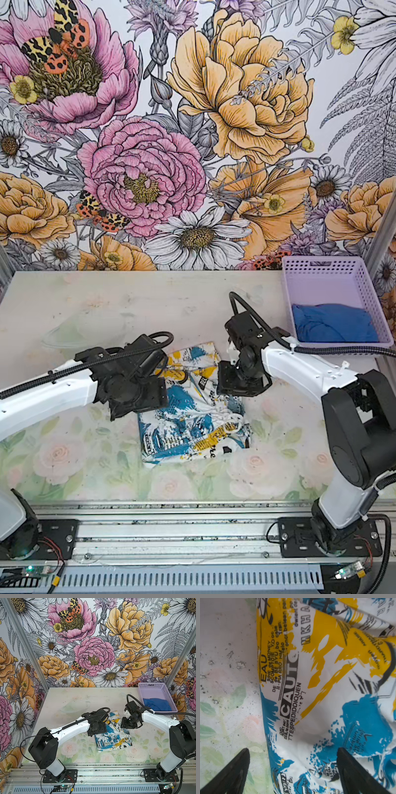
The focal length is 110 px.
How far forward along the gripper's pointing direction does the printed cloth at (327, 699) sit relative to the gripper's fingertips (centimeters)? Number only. 2.8
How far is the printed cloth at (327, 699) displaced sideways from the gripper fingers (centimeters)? right by 3.3
